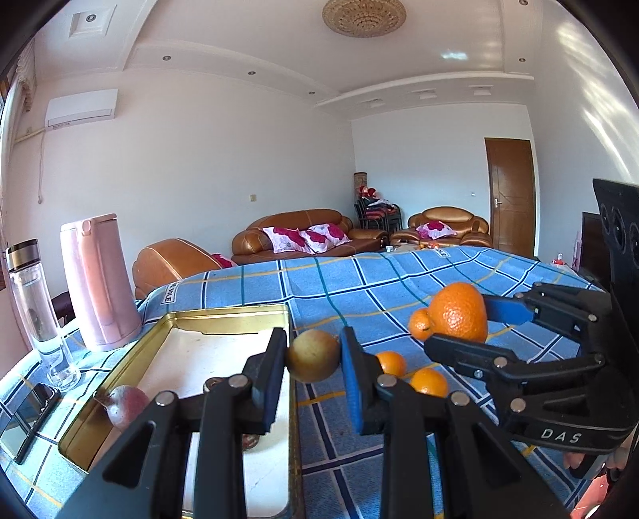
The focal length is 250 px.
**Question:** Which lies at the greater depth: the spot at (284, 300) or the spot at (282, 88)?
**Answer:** spot at (282, 88)

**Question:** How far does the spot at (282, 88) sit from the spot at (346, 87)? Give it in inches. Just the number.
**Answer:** 40.3

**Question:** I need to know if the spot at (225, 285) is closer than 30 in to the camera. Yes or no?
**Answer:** yes

